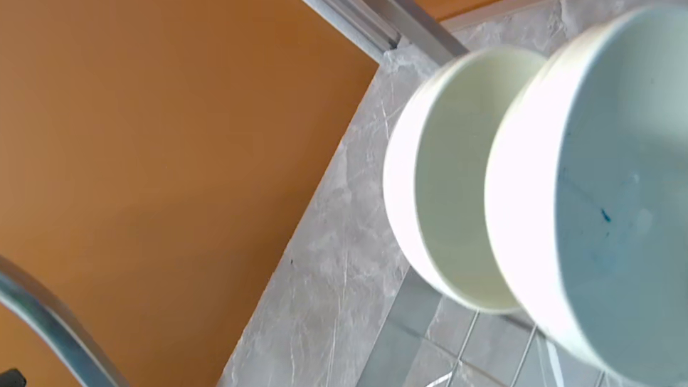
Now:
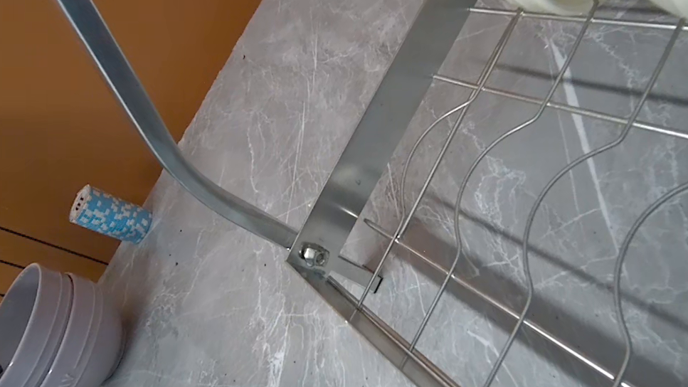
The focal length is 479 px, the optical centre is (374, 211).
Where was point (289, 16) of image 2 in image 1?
[327, 226]
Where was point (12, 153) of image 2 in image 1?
hidden
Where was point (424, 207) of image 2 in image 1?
out of view
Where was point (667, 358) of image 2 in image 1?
out of view
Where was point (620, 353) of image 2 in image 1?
out of view
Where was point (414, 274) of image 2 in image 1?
out of view
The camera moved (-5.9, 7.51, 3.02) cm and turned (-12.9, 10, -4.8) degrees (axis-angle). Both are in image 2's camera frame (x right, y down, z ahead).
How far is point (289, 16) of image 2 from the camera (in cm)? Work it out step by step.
Same point in image 1: (327, 226)
Lens distortion: small, but non-square pixels can throw off triangulation
Depth by eye: about 50.8 cm
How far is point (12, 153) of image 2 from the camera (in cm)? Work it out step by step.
Same point in image 1: hidden, so can't triangulate
Depth by eye: about 51.9 cm
